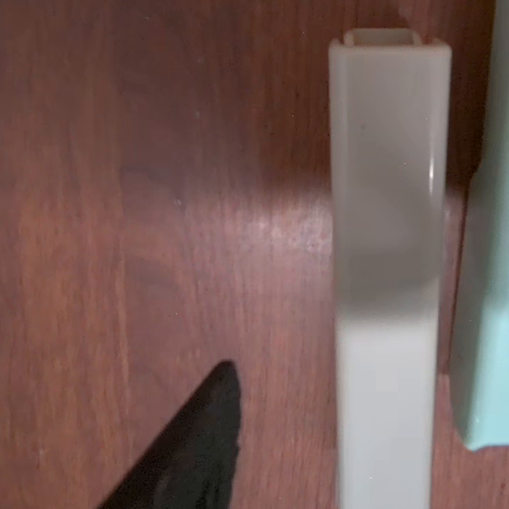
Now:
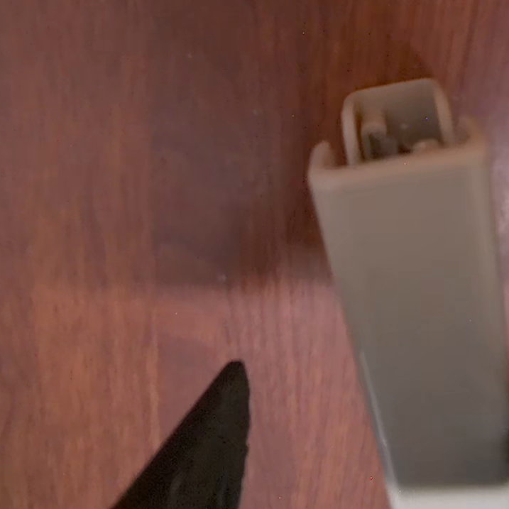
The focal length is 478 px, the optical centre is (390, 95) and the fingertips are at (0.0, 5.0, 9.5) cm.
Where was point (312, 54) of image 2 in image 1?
[240, 13]
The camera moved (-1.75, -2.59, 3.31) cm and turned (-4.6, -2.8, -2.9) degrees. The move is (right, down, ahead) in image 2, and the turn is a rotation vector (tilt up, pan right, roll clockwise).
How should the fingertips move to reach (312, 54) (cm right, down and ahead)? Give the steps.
Same point in image 1: (240, 13)
Lens distortion: small
Corrected for the turn = (240, 13) rotated by (4.6, 2.8, 2.9) degrees = (268, -33)
Shift in y = -33 - 54 = -87 px
Pixels from centre = -33 - 95 = -128 px
Depth = (focal length * move down - pixels from centre * move ahead) / shift = (478 * (-2.59) - (-128) * 3.31) / (-87) = (-1238.02 - (-423.68)) / (-87) = -814.34 / (-87) = 9.4 cm
Right of the camera = (x - centre x) * depth / focal length = (312 - 390) * 9.4 / 478 = -1.5 cm
Down from the camera = (y - centre y) * depth / focal length = (54 - 95) * 9.4 / 478 = -0.8 cm
From the fingertips = (right, down, depth) - fingertips = (-1.5, -0.8, 9.4) - (0.0, 5.0, 9.5) = (-1.5, -5.8, -0.1) cm
If I closed now, would that point be between the fingertips? no
